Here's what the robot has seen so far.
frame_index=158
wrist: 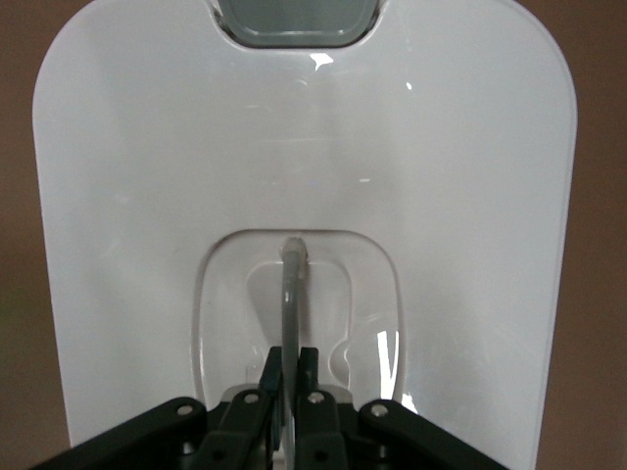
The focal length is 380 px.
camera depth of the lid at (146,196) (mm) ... 170
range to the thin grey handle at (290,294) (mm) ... 161
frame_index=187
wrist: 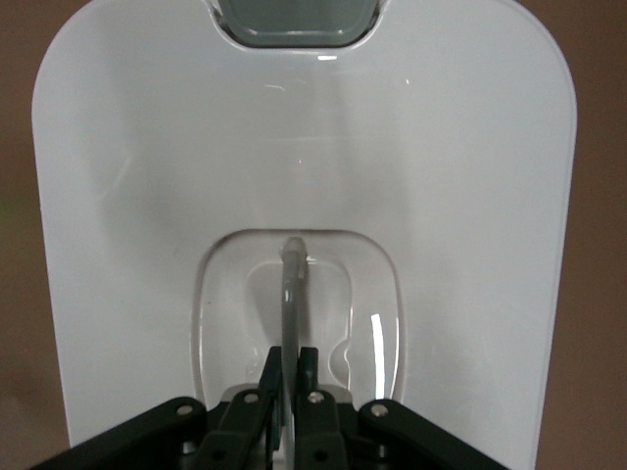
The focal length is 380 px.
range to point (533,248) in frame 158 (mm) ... 163
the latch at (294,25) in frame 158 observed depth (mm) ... 152
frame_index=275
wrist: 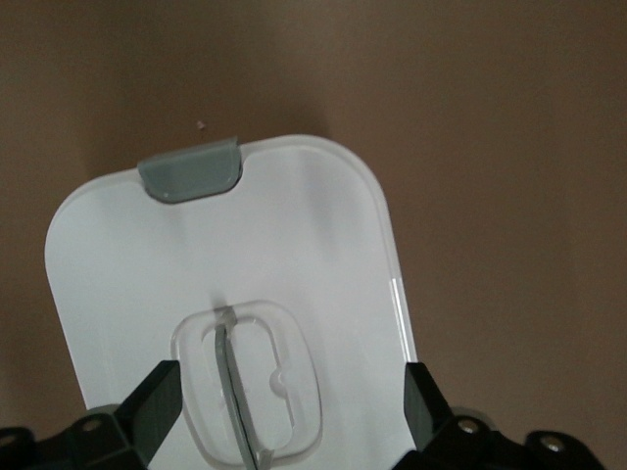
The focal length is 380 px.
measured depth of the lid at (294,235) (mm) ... 246
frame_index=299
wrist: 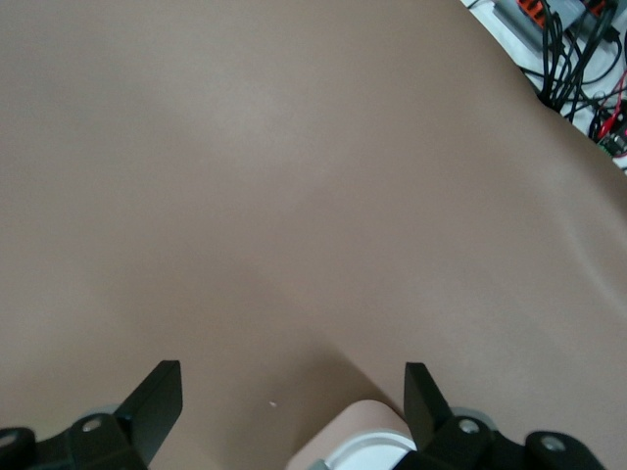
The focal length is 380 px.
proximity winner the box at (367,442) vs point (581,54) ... box at (367,442)
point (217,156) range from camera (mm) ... 550
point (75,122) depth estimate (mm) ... 553
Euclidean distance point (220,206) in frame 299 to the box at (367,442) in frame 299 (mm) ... 361
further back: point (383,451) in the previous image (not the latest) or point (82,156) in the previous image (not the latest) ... point (82,156) in the previous image (not the latest)
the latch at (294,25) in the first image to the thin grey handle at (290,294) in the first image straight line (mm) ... 110
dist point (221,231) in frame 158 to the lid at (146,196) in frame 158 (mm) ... 37
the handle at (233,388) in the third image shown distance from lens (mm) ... 261
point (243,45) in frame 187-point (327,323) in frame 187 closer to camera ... point (243,45) in frame 187
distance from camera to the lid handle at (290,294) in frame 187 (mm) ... 164
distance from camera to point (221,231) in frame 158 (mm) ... 172
